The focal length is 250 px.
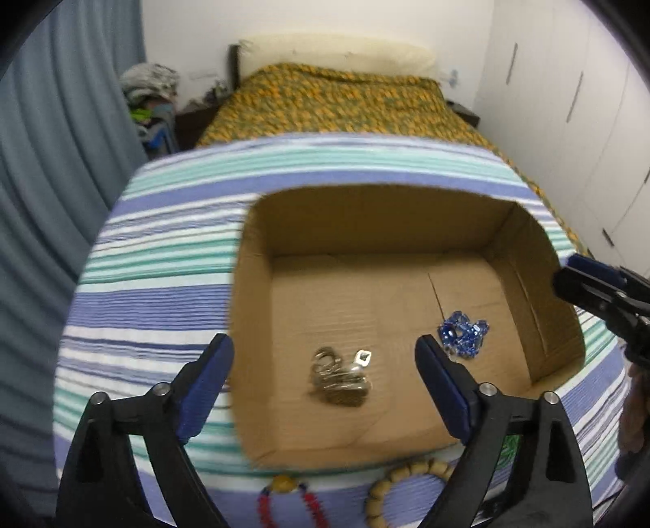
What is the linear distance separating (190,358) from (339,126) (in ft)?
4.322

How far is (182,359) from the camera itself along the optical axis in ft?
0.670

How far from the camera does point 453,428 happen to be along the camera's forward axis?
6.6 centimetres

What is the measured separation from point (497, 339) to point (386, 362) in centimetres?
13.3

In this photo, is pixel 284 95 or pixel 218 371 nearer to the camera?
pixel 218 371

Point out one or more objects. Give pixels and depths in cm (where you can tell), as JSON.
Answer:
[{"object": "wooden bead bracelet", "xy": [404, 474]}, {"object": "striped cloth", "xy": [154, 309], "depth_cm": 23.3}, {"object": "cardboard box", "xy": [260, 309], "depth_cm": 20.7}, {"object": "red bead string", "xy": [291, 500]}]

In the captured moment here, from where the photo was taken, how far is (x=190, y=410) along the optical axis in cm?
6.6

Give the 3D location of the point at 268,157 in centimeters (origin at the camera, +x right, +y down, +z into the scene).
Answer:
(-9.8, -19.9, 41.0)

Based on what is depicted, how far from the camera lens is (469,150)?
490mm

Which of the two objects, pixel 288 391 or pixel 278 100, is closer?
pixel 288 391

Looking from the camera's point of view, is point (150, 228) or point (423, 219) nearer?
point (423, 219)

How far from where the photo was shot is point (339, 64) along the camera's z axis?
4.835 feet

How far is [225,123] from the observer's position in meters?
1.210

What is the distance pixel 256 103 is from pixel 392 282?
164.2 cm

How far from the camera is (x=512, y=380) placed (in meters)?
0.189

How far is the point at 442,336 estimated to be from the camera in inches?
8.67

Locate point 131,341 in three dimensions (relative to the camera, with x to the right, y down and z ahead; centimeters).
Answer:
(-21.0, 7.9, 20.7)

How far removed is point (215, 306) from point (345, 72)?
6.731ft
